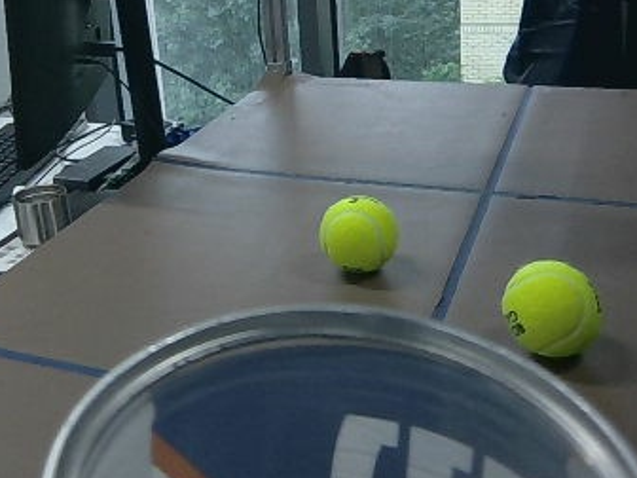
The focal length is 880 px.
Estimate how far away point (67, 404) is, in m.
0.622
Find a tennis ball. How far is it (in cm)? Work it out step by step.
Location: (550, 300)
Edge pixels: (519, 341), (585, 275)
Span in the image = sqrt((585 - 519)^2 + (341 - 275)^2) = 93 px
Actual span: about 6.6 cm
Depth = focal length * actual span / span in the image = 880 * 6.6 / 93 = 62.5 cm
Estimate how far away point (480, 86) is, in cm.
130.2
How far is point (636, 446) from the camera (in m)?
0.538
